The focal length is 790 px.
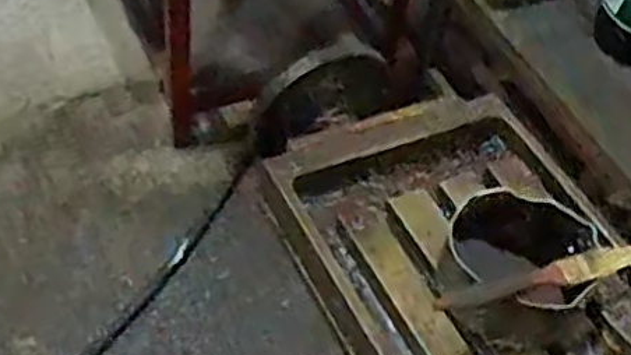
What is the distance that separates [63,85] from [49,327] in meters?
0.607

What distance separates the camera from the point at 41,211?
5.661 feet

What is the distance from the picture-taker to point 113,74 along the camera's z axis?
1955 mm

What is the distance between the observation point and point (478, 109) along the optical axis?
0.710 meters

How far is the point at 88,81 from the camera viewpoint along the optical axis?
6.381 feet

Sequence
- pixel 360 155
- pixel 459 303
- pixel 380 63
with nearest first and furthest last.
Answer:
pixel 459 303 < pixel 360 155 < pixel 380 63

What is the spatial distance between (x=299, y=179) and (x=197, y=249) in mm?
1007

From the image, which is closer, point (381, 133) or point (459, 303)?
point (459, 303)

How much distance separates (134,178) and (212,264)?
0.321m

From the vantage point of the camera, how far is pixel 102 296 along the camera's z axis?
166.1cm

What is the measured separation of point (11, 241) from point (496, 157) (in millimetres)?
1259

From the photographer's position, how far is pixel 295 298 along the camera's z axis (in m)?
1.601

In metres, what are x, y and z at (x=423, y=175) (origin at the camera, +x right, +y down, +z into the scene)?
(0.098, -0.002, 0.715)

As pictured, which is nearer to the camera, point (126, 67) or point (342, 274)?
point (342, 274)

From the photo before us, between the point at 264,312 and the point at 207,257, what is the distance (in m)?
0.161

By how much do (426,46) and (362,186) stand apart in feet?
4.490

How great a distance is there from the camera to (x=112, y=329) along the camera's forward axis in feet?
5.083

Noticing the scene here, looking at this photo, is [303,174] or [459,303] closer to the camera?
[459,303]

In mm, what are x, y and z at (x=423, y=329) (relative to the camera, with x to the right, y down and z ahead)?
(76, 106, 548)

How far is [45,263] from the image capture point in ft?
5.491

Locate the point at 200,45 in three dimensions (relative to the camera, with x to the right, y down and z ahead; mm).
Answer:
(-337, -388, 2366)

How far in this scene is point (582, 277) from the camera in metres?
0.526

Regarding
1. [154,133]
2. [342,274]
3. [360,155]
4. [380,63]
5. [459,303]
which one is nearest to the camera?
[459,303]
